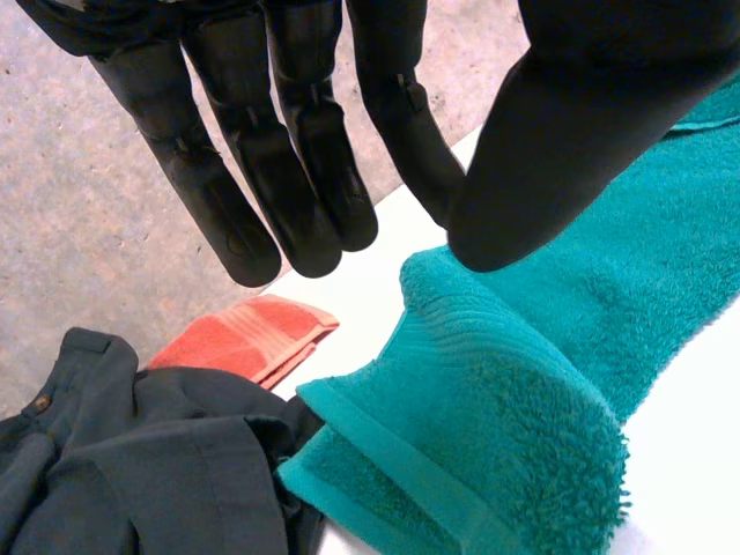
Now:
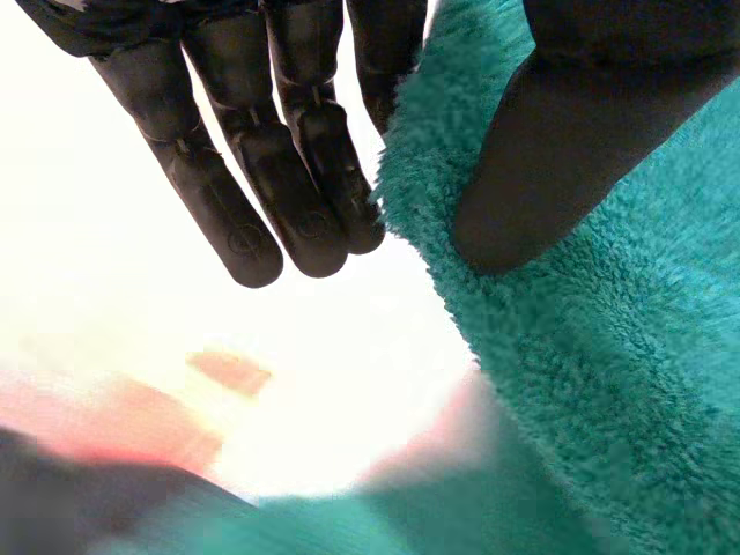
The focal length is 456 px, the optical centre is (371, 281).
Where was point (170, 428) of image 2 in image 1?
[226, 350]
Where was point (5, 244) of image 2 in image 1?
[125, 201]
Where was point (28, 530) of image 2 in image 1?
[121, 388]
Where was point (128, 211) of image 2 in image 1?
hidden
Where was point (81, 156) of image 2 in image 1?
hidden
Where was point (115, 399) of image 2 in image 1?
[187, 329]
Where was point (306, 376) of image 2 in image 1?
[338, 321]
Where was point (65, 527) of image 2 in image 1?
[145, 389]
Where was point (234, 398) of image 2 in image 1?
[279, 333]
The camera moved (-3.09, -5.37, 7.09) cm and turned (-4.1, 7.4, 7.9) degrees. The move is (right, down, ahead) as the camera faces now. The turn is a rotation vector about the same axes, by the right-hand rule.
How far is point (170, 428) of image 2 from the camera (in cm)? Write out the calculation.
Match in image 1: (226, 350)
Lens distortion: small
Corrected for the turn = (226, 350) rotated by (4.1, -7.4, -7.9) degrees = (169, 344)
Shift in y = 344 − 428 = -84 px
Pixels from centre = 344 − 281 = 63 px
Depth = (focal length × move down − pixels from centre × move ahead) ÷ shift = (456 × (-5.37) − 63 × 7.09) ÷ (-84) = (-2448.72 − 446.67) ÷ (-84) = -2895.39 ÷ (-84) = 34.5 cm
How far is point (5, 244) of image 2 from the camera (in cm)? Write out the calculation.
Match in image 1: (125, 201)
Lens distortion: small
Corrected for the turn = (125, 201) rotated by (4.1, -7.4, -7.9) degrees = (27, 201)
Shift in y = 201 − 244 = -43 px
Pixels from centre = 201 − 281 = -80 px
Depth = (focal length × move down − pixels from centre × move ahead) ÷ shift = (456 × (-5.37) − (-80) × 7.09) ÷ (-43) = (-2448.72 − (-567.2)) ÷ (-43) = -1881.52 ÷ (-43) = 43.8 cm
